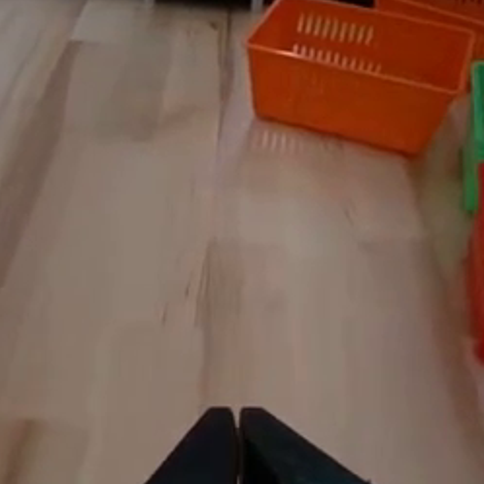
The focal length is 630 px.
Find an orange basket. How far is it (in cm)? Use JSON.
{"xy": [387, 96], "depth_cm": 44.5}
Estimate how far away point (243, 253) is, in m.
0.390
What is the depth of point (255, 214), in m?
0.416
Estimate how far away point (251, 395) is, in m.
0.318
